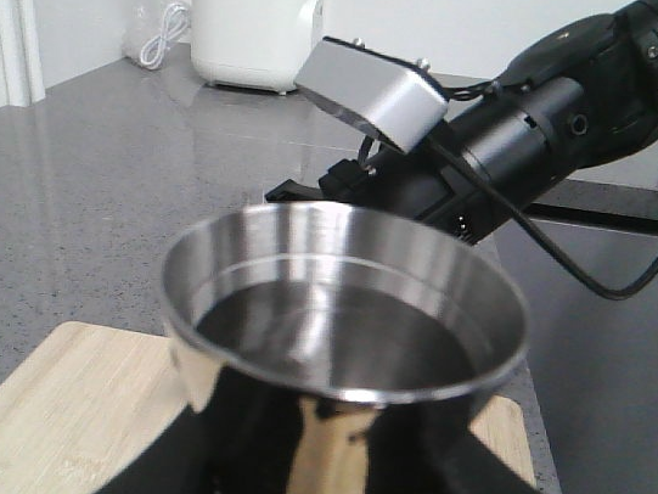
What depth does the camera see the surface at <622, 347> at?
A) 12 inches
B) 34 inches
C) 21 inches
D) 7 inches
B) 34 inches
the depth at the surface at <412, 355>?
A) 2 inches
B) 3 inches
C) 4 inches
C) 4 inches
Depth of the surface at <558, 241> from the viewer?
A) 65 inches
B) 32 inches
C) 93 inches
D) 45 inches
B) 32 inches
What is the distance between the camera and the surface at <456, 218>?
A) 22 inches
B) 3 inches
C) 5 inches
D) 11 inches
D) 11 inches
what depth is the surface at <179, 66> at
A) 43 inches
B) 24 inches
A) 43 inches
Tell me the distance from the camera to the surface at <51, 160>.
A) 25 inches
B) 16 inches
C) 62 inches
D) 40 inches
A) 25 inches
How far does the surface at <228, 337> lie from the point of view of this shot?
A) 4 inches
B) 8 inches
A) 4 inches
